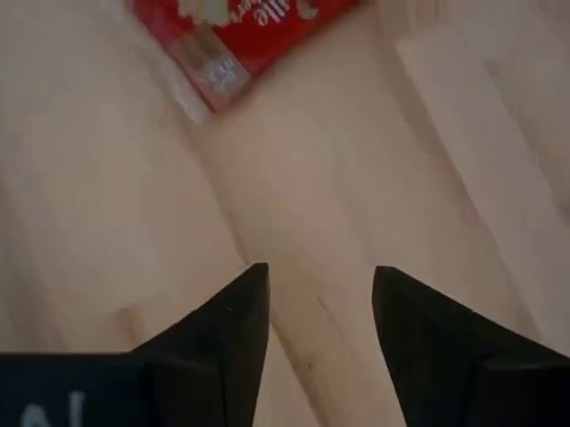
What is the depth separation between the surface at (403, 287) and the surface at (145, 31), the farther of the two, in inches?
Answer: 6.0 inches.
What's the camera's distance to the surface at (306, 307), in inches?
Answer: 8.8 inches.
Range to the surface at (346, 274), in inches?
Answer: 8.9 inches.
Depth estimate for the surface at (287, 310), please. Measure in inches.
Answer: 8.8 inches.
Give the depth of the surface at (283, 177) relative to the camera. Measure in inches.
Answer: 9.1 inches.
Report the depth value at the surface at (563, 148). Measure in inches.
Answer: 9.2 inches.
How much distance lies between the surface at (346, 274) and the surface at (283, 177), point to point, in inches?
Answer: 2.7 inches.
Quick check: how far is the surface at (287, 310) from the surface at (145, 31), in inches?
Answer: 7.5 inches.
